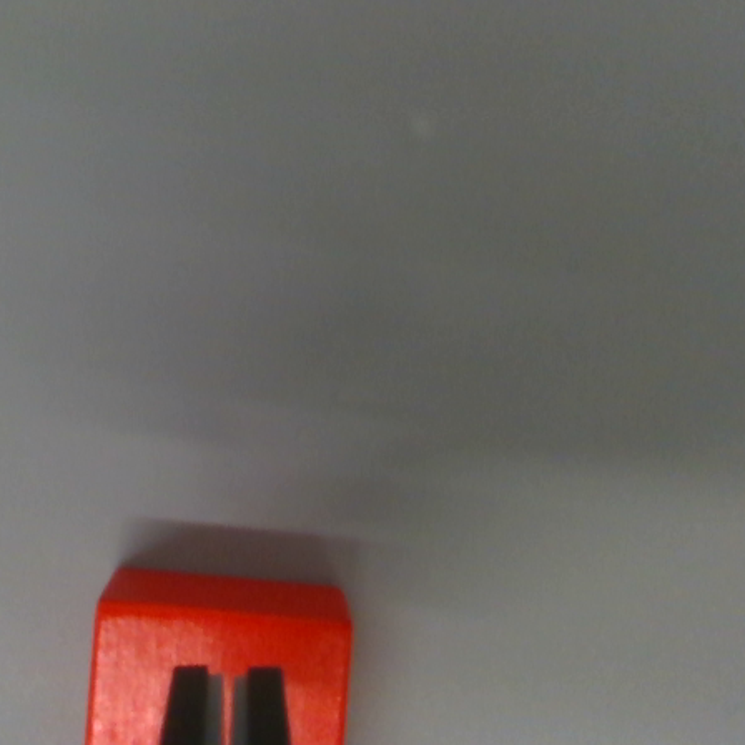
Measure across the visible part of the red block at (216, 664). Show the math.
Actual span ≈ 4.3 cm
Edges: (94, 655), (347, 674)
Apparent span = √((347 − 94)² + (674 − 655)²) = 254 px
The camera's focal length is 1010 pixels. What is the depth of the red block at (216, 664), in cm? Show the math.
Distance = focal length × actual span ÷ apparent span = 1010 × 4.3 ÷ 254 = 17.1 cm
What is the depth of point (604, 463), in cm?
19.0
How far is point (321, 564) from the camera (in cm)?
19.3
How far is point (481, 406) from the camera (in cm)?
19.0
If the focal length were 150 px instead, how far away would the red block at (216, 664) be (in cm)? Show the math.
Distance = focal length × actual span ÷ apparent span = 150 × 4.3 ÷ 254 = 2.5 cm
